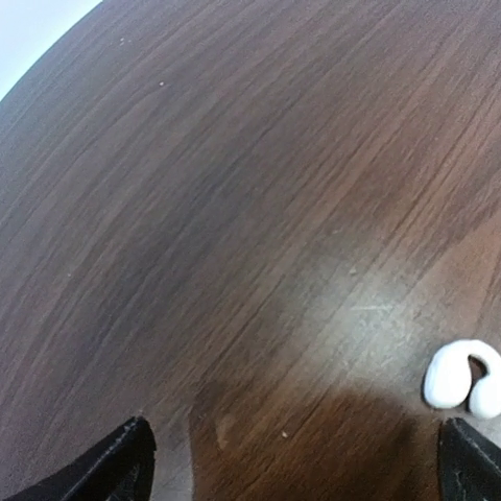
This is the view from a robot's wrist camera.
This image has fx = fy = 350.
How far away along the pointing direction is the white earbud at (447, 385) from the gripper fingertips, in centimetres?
Looks like 0.8 centimetres.

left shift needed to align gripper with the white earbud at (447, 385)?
nope

